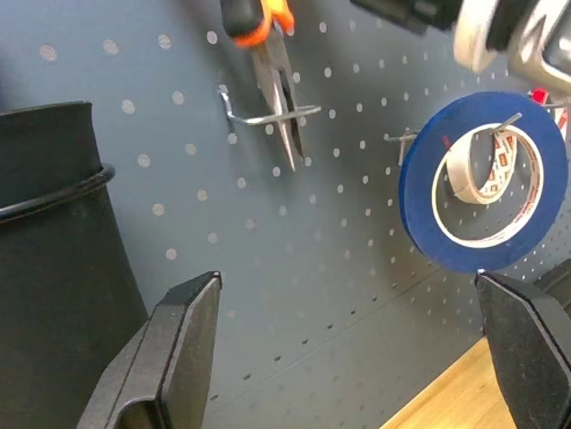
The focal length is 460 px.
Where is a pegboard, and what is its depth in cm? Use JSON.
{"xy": [288, 249], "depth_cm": 28.1}
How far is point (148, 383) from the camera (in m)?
0.082
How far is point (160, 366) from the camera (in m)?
0.086
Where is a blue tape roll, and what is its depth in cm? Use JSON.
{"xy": [482, 108], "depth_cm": 29.6}
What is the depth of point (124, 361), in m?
0.087
